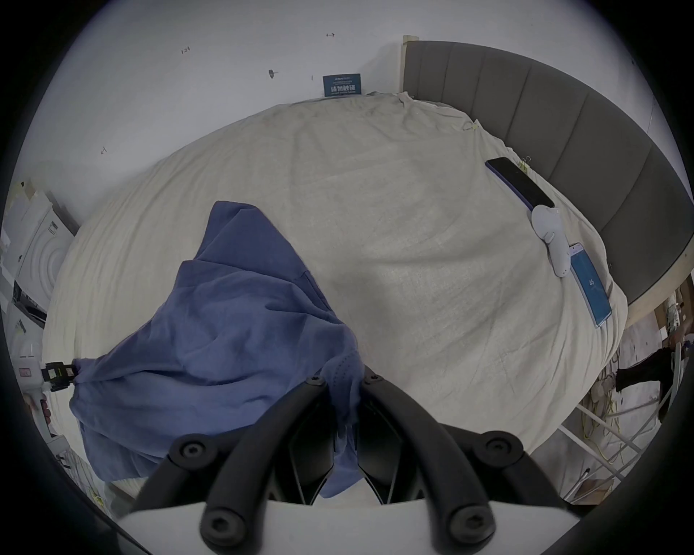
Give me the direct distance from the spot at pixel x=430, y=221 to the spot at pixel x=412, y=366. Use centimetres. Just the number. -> 18.3
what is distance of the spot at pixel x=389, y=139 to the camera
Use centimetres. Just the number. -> 36.9
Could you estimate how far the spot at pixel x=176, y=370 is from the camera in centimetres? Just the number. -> 15.1
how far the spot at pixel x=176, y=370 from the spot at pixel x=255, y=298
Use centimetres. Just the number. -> 12.5
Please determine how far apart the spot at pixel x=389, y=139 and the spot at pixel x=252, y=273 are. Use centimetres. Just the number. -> 38.9
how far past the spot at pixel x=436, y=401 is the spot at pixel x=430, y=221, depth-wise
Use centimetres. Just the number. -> 9.7
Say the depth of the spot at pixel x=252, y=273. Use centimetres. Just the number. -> 19.1
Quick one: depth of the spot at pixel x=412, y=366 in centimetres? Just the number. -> 17.3
